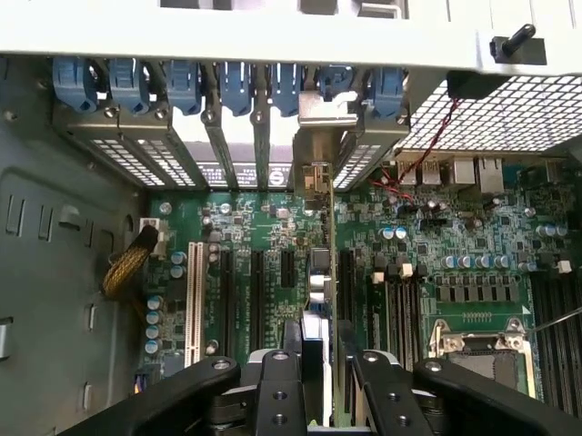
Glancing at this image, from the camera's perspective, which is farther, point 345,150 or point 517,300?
point 517,300

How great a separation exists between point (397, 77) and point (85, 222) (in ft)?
0.521

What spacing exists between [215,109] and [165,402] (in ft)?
0.367

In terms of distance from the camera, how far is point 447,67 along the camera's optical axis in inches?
4.55

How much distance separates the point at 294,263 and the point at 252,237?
0.035m

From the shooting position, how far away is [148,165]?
7.77 inches

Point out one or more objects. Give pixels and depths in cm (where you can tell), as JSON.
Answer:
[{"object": "blue clips", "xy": [236, 86], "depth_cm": 13.7}, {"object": "gpu", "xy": [316, 281]}]

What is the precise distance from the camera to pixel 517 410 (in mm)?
80

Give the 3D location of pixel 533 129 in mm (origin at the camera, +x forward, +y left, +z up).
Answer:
(201, -138, 53)

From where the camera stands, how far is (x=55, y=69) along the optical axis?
0.426 feet

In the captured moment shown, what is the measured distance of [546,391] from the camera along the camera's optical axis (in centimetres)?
24.8

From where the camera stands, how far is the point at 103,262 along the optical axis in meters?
0.197

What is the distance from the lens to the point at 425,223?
10.27 inches

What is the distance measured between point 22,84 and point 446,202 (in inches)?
10.06

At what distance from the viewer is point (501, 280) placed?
259 millimetres

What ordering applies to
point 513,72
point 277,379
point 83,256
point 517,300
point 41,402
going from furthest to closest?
point 517,300, point 83,256, point 41,402, point 513,72, point 277,379

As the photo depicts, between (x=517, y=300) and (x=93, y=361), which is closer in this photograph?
(x=93, y=361)

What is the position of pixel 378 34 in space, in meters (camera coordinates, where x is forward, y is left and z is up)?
(0.114, -0.028, 0.060)
